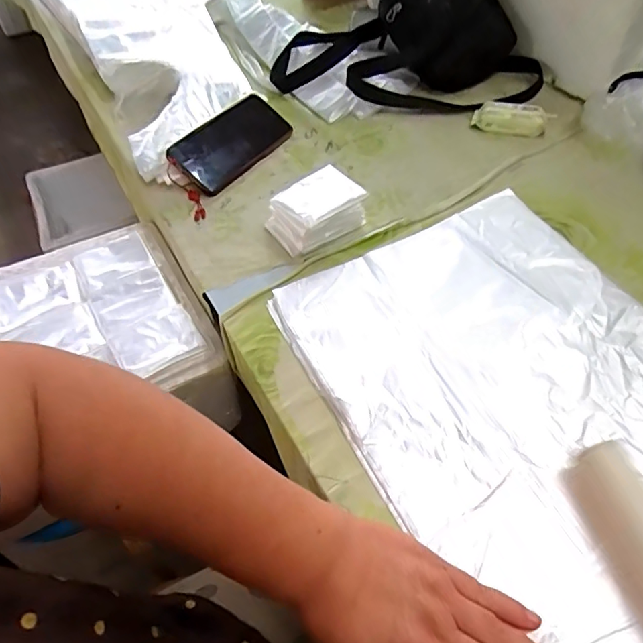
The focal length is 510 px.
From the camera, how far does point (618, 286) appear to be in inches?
19.33

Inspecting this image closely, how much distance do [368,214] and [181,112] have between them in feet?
0.94

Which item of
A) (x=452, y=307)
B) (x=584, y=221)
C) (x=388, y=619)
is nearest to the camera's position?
(x=388, y=619)

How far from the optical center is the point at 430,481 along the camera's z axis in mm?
389

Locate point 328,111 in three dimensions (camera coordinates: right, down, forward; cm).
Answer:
(0.9, -29.2, 70.7)

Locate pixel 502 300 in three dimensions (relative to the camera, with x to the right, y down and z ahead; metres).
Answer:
(0.174, -0.020, 0.486)

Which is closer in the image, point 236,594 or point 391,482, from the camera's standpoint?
point 391,482

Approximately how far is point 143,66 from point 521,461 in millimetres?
717

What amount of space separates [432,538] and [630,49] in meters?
0.63

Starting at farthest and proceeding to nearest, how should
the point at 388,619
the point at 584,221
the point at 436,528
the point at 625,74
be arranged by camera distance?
the point at 625,74 → the point at 584,221 → the point at 436,528 → the point at 388,619

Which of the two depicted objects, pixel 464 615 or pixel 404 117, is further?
pixel 404 117

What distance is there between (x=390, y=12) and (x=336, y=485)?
64.8 centimetres

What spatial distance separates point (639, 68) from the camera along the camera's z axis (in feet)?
2.06

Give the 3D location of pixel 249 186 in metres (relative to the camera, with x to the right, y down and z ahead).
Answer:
(-0.091, -0.171, 0.641)

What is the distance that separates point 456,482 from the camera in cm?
38.9

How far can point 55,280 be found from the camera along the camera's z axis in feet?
1.94

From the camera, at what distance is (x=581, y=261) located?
20.29 inches

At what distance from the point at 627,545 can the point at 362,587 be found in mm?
194

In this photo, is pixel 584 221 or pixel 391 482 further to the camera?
pixel 584 221

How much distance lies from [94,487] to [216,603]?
0.20 metres

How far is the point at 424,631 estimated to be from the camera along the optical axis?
298mm

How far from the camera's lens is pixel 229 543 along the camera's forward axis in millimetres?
304

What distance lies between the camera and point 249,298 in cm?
51.5
